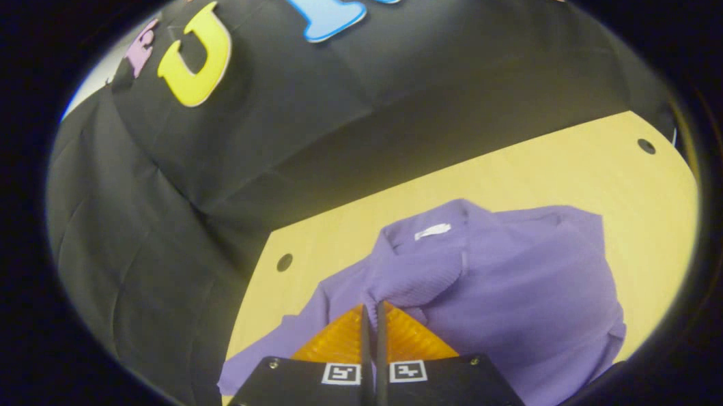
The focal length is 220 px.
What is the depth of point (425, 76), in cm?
29.2
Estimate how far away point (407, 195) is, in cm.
45.2
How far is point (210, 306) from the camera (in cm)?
77.7
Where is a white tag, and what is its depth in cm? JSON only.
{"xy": [433, 230], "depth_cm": 33.2}
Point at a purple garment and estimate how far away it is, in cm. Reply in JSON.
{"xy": [521, 300], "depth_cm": 17.2}
